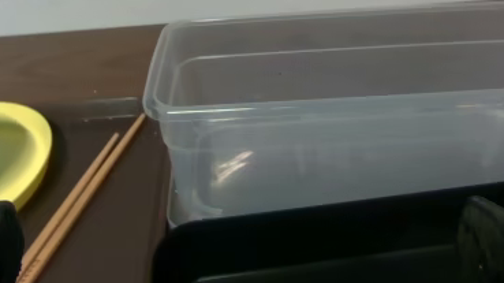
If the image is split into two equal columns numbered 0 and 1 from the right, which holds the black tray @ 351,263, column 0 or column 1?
column 0
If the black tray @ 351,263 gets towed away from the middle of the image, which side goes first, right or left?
right
